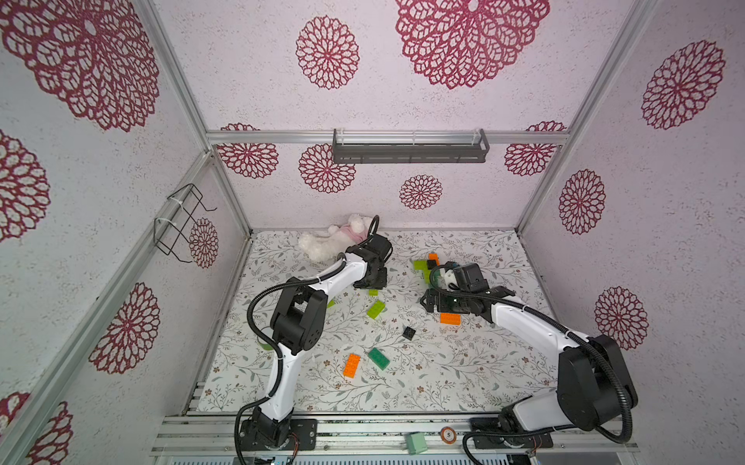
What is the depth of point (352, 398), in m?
0.82
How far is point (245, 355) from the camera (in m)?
0.90
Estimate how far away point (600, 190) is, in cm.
85.5
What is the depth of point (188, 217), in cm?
82.2
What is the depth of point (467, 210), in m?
1.22
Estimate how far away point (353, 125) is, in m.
0.93
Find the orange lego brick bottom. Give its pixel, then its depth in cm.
(350, 368), 85.6 cm
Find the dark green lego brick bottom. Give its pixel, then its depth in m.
(380, 360), 0.871 m
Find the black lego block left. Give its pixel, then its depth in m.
(409, 333), 0.922 m
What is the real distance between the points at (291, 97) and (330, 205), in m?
0.42
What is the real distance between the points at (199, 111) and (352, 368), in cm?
91.4
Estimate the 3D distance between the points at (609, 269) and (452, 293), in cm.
46.8
